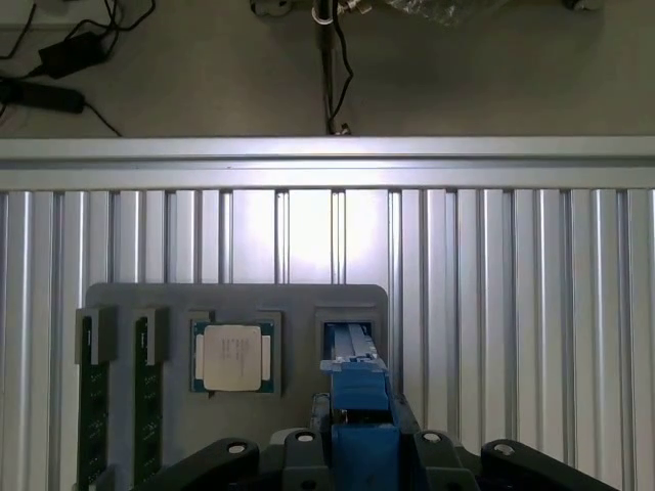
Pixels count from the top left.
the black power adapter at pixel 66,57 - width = 9.0 cm
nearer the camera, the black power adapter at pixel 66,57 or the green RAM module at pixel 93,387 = The green RAM module
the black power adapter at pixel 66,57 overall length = 19.0 cm
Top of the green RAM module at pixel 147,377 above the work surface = 3.0 cm
